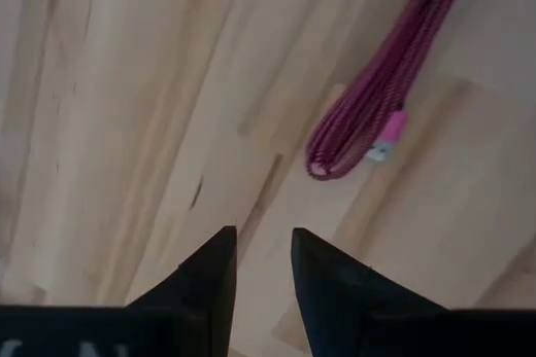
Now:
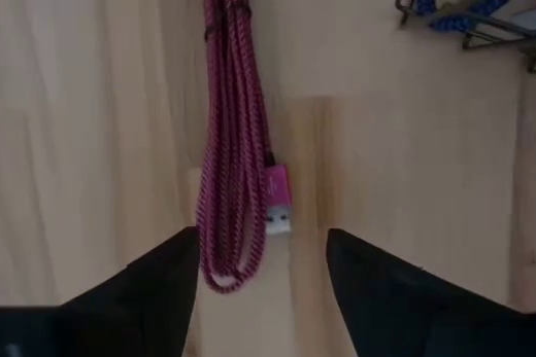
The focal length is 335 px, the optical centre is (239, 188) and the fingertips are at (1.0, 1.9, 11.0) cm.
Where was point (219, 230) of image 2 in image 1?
[336, 136]
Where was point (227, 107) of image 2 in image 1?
[395, 55]
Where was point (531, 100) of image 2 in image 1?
out of view
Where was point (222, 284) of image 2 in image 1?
[315, 172]
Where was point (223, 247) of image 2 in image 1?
[331, 148]
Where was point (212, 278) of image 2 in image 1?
[311, 165]
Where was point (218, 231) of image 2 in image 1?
[334, 136]
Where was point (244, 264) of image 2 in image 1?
[337, 168]
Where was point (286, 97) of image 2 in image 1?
[440, 68]
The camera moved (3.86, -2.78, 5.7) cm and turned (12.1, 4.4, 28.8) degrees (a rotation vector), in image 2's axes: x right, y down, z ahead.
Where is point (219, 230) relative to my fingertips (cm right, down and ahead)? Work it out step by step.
Match in image 1: (336, 136)
Lens distortion: small
With the camera's turn undone = (336, 136) rotated by (-12.1, -4.4, -28.8) degrees = (289, 172)
Parallax in x = 289 - 219 = 70 px
Pixels from centre = 289 - 239 = 50 px
Depth = (focal length * move right - pixels from centre * move ahead) / parallax = (335 * 3.86 - 50 * 5.7) / 70 = (1293.1 - 285) / 70 = 1008.1 / 70 = 14.4 cm
Right of the camera = (x - centre x) * depth / focal length = (219 - 239) * 14.4 / 335 = -0.9 cm
Down from the camera = (y - centre y) * depth / focal length = (230 - 188) * 14.4 / 335 = 1.8 cm
From the fingertips = (right, down, depth) - fingertips = (-0.9, 1.8, 14.4) - (1.0, 1.9, 11.0) = (-1.9, -0.1, 3.4) cm
Between the fingers? no
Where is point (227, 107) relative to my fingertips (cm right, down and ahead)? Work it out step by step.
Match in image 1: (395, 55)
Lens distortion: small
With the camera's turn undone = (395, 55) rotated by (-12.1, -4.4, -28.8) degrees = (297, 85)
Parallax in x = 297 - 227 = 70 px
Pixels from centre = 297 - 239 = 58 px
Depth = (focal length * move right - pixels from centre * move ahead) / parallax = (335 * 3.86 - 58 * 5.7) / 70 = (1293.1 - 330.6) / 70 = 962.5 / 70 = 13.8 cm
Right of the camera = (x - centre x) * depth / focal length = (227 - 239) * 13.8 / 335 = -0.5 cm
Down from the camera = (y - centre y) * depth / focal length = (107 - 188) * 13.8 / 335 = -3.3 cm
From the fingertips = (right, down, depth) - fingertips = (-0.5, -3.3, 13.8) - (1.0, 1.9, 11.0) = (-1.5, -5.2, 2.8) cm
Between the fingers? no
